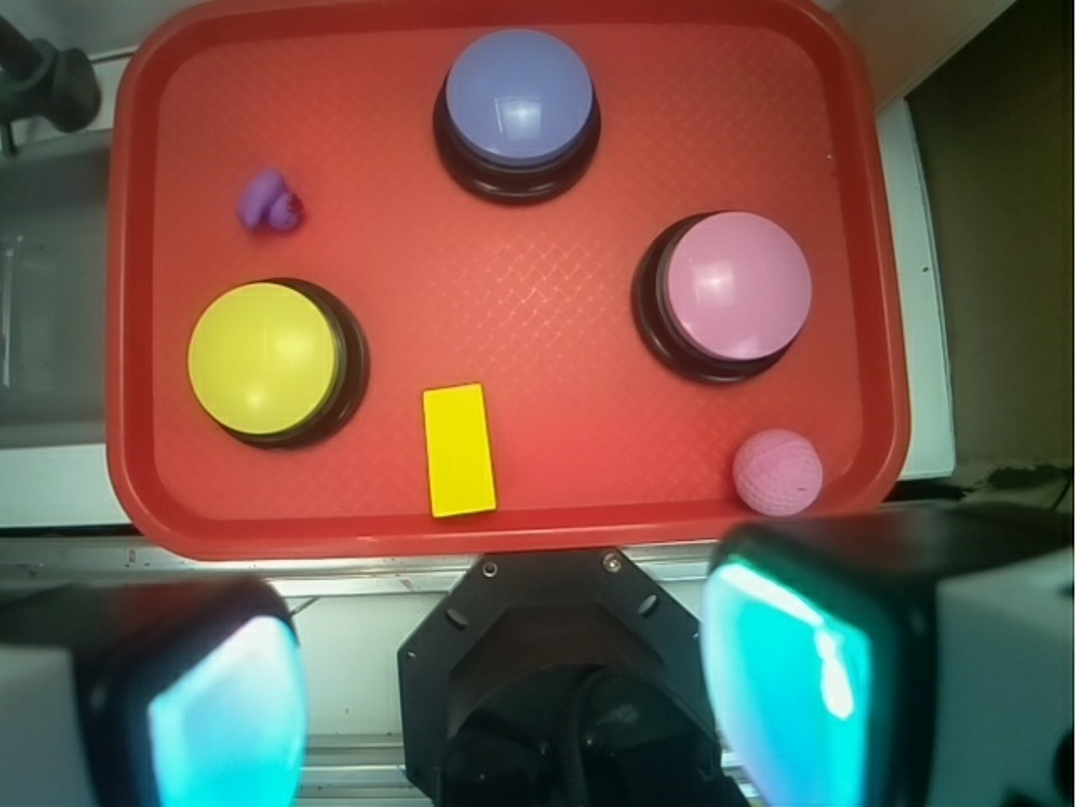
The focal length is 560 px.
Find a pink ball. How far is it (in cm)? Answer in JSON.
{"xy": [775, 473], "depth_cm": 24.8}
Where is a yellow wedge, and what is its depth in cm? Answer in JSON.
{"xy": [458, 448], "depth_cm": 26.2}
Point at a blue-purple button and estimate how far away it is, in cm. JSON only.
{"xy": [516, 101], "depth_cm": 25.0}
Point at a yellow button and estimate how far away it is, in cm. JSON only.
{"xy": [268, 358], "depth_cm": 24.4}
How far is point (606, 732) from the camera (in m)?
0.194
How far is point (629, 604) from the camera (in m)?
0.259
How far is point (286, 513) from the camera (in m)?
0.273
